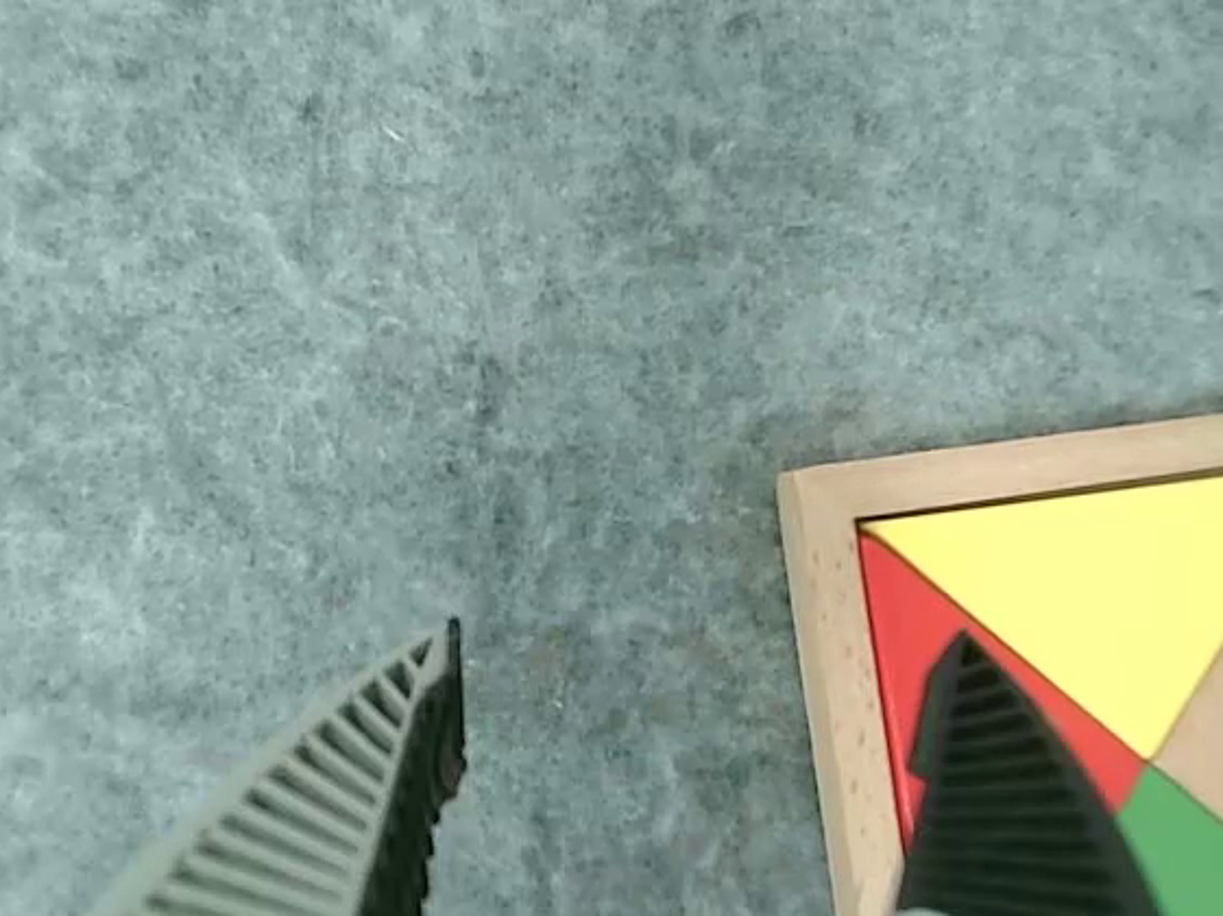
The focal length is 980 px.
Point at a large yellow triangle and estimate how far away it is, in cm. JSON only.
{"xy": [1119, 589], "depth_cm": 17.9}
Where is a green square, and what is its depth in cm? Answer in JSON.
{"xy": [1202, 871], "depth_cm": 17.9}
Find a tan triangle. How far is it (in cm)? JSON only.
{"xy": [1211, 753], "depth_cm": 18.1}
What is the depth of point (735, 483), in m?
0.18
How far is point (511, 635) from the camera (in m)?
0.17
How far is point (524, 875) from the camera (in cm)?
16.5
